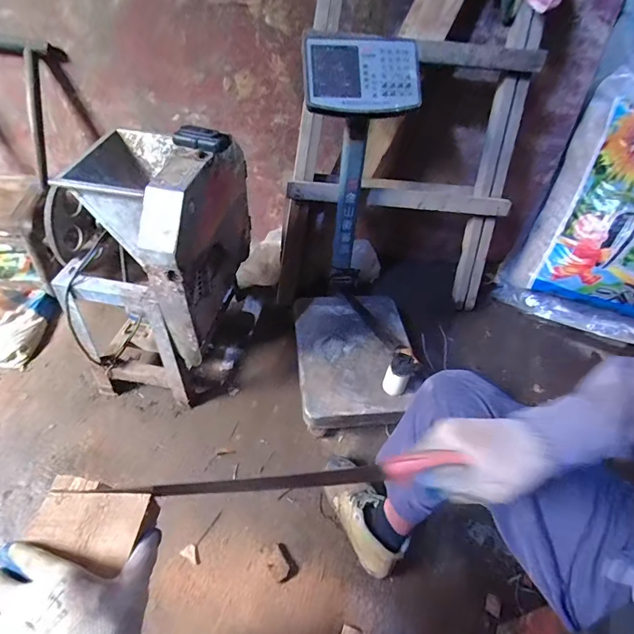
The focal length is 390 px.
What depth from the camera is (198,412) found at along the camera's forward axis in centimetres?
103.8

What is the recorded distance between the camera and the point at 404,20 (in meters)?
0.99

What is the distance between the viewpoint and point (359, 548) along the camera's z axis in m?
0.79

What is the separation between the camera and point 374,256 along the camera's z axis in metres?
1.39

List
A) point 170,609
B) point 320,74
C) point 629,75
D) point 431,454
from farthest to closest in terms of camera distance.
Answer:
1. point 629,75
2. point 320,74
3. point 170,609
4. point 431,454

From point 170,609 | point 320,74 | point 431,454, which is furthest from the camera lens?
point 320,74

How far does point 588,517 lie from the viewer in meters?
0.46

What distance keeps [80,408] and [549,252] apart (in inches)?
56.38

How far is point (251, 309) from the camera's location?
130.4 cm

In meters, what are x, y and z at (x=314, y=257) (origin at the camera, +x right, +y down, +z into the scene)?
(-0.007, -0.190, 1.244)

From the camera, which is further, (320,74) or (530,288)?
(530,288)

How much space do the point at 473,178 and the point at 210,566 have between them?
130.3cm

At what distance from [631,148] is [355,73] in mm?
742

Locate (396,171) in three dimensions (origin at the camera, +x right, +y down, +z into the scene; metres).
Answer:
(0.267, -0.489, 1.316)

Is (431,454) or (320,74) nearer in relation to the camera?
(431,454)

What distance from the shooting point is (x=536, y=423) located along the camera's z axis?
362 millimetres

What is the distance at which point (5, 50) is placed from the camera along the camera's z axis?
1079 mm

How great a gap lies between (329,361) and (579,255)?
80.9 cm

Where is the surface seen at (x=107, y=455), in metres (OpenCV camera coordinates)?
(-0.510, 0.338, 0.953)

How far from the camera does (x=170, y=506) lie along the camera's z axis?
860 millimetres

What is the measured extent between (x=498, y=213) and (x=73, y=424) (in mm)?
1297

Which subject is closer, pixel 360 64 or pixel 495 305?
pixel 360 64

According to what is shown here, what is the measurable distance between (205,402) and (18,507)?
454mm
